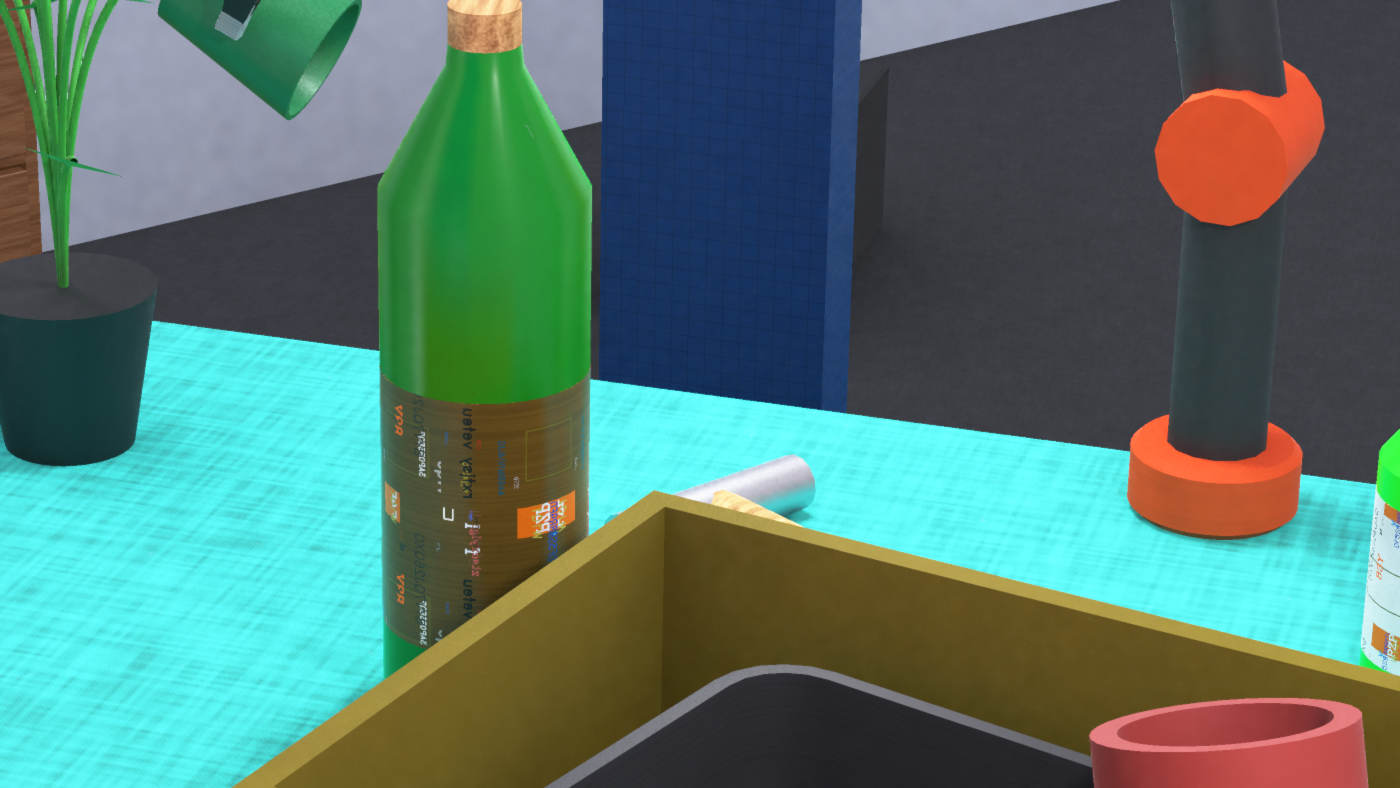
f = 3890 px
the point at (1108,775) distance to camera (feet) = 4.4
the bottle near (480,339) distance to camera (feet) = 5.2
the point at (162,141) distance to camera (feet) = 15.3
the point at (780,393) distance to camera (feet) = 11.5
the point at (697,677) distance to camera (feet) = 5.2
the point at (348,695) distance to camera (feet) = 5.5
